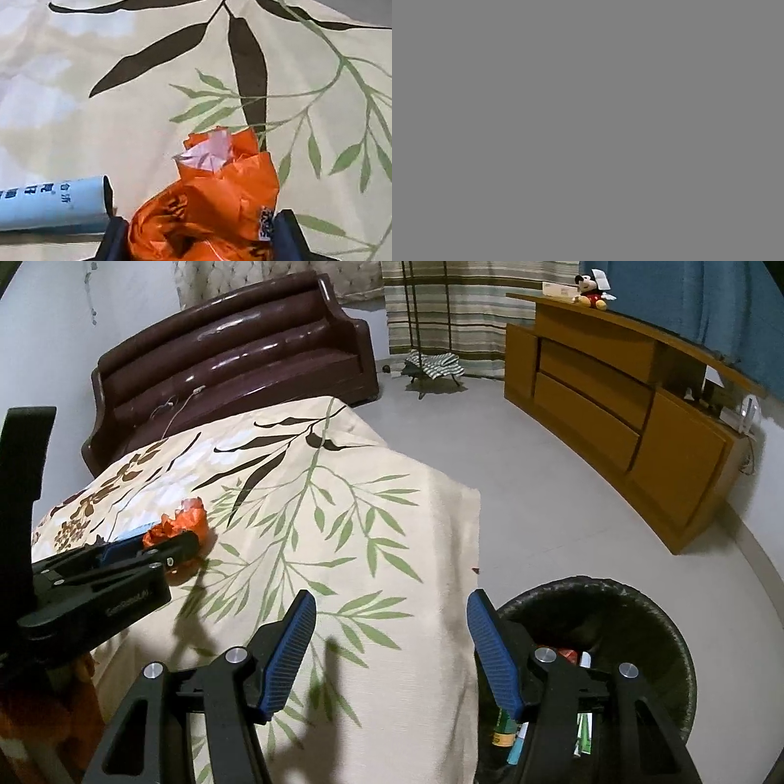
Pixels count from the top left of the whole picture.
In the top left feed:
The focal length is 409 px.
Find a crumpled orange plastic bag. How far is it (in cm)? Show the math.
Location: (200, 243)
Opposite edges: (134, 213), (267, 228)
Apparent span = √((267 - 134)² + (228 - 213)²) = 134 px
Real span ≈ 3.7 cm
Distance from the camera = focal length · real span / apparent span = 409 · 3.7 / 134 = 11.3 cm
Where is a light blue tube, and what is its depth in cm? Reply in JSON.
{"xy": [8, 205], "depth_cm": 13.3}
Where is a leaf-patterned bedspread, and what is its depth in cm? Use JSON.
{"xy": [35, 90], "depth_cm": 18.7}
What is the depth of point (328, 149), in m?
0.17
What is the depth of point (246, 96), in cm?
18.4
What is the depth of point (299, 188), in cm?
15.3
